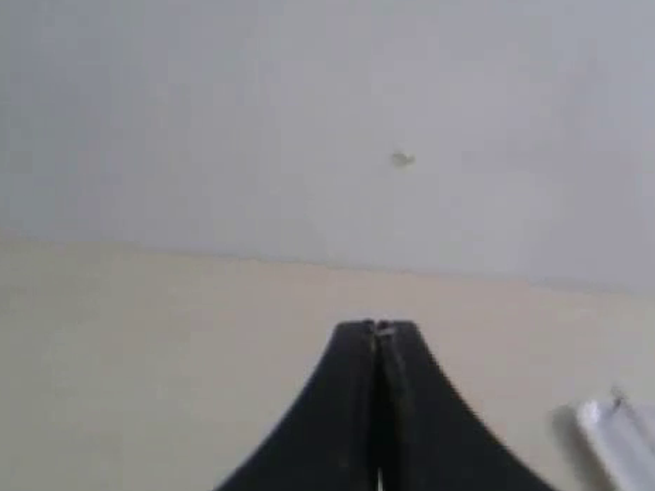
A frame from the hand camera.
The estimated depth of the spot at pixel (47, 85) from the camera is 62.9 cm.
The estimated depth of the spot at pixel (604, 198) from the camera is 71.8 cm.
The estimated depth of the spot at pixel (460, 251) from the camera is 73.2 cm.
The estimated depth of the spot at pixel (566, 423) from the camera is 52.5 cm.
